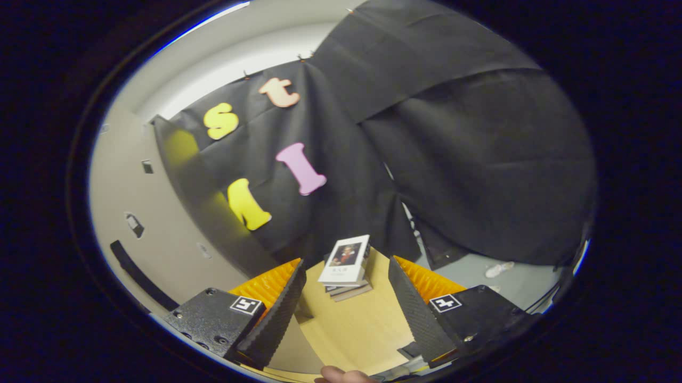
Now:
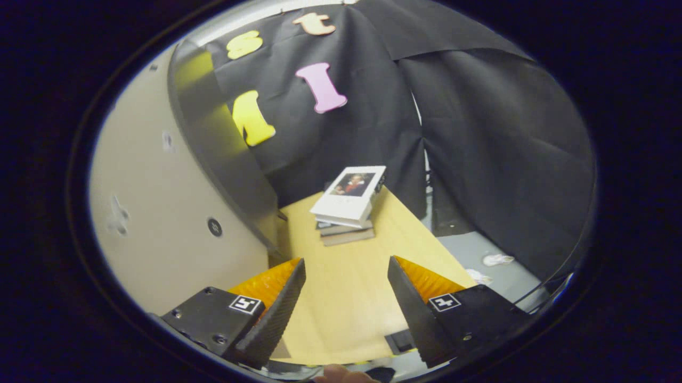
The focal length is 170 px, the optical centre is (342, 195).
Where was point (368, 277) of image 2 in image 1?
[376, 320]
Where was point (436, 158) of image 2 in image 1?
[414, 207]
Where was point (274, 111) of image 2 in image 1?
[266, 198]
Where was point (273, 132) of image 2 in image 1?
[269, 217]
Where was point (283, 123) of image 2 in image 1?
[276, 209]
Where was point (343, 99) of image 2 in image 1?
[322, 178]
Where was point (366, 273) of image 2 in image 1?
[374, 318]
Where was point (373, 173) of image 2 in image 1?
[360, 242]
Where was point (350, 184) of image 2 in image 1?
[343, 255]
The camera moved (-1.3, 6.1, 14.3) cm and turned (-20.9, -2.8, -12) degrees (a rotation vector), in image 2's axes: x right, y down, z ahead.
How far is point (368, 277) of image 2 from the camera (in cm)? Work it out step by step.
Match in image 1: (376, 320)
Lens distortion: too large to triangulate
Depth ≈ 35.3 cm
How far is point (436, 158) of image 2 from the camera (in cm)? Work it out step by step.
Match in image 1: (414, 207)
Lens distortion: too large to triangulate
Depth ≈ 87.8 cm
